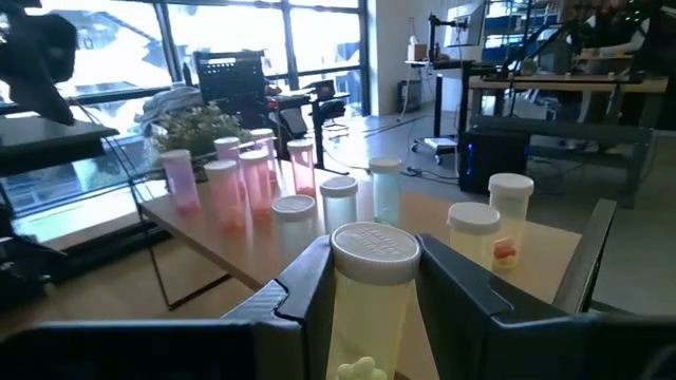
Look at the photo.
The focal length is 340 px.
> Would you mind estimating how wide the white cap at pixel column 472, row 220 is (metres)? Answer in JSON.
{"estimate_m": 0.025}
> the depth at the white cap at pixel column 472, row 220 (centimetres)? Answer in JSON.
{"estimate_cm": 17.7}
